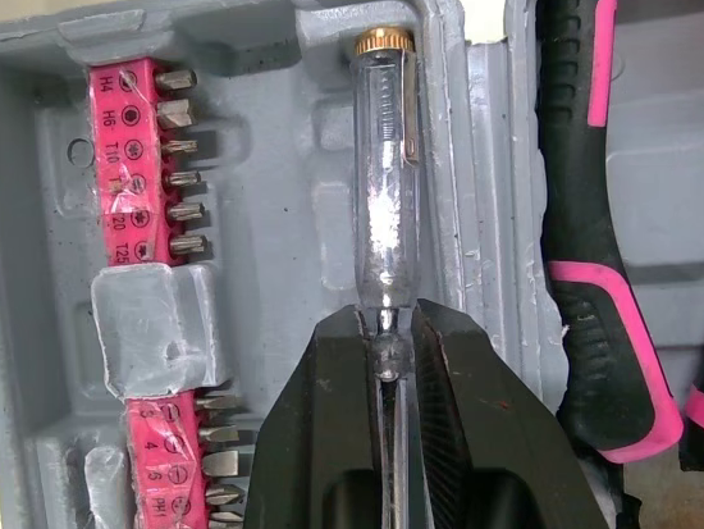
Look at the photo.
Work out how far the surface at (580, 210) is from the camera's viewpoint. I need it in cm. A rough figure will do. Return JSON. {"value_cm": 10}
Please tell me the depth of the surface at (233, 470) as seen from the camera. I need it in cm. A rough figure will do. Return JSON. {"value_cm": 12}
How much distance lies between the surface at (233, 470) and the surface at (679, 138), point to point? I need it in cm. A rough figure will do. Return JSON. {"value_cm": 13}
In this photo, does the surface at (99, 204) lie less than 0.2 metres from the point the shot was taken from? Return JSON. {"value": true}
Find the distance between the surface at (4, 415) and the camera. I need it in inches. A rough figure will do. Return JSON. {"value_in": 5}
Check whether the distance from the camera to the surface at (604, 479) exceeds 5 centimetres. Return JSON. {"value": true}
